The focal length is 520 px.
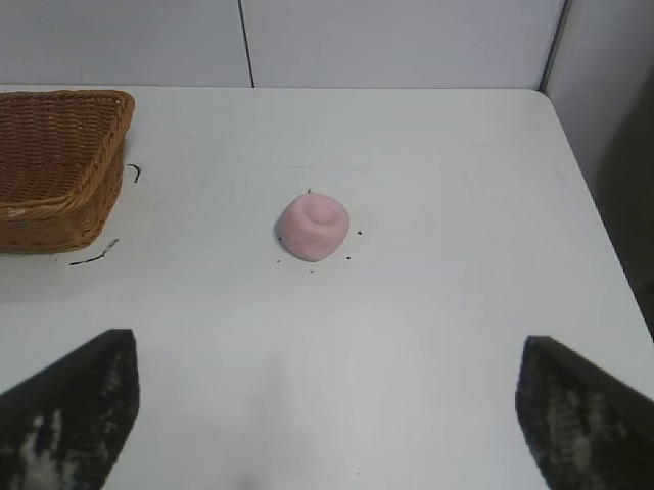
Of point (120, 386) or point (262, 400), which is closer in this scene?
point (120, 386)

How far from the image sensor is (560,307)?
433 millimetres

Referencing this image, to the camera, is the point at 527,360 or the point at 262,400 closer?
the point at 527,360

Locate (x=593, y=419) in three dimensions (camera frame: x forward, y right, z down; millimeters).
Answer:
(92, 46, 32)

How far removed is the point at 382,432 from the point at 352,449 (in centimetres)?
2.4

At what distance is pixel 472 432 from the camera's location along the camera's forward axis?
1.165 feet

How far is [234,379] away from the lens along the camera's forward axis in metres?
0.385

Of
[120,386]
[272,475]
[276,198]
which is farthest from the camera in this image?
[276,198]

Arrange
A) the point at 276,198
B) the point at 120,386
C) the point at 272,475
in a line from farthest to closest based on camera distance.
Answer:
the point at 276,198 > the point at 272,475 > the point at 120,386

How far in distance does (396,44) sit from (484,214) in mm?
271

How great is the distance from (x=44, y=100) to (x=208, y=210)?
0.720 feet

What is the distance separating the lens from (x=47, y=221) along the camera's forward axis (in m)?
0.446

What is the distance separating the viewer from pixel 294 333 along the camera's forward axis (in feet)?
1.364

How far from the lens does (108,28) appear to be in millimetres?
663

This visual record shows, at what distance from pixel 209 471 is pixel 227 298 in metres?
0.143

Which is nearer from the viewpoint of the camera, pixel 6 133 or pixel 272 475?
pixel 272 475

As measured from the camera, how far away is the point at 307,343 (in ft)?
1.340

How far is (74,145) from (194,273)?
0.236 metres

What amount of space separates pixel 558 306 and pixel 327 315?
19.0 centimetres

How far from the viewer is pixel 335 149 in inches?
23.64

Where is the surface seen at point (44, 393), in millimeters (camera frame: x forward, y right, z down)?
(88, -47, 27)

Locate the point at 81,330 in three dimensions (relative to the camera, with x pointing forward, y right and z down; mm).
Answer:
(416, -196, 76)

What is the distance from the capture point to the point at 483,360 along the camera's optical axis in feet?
1.301
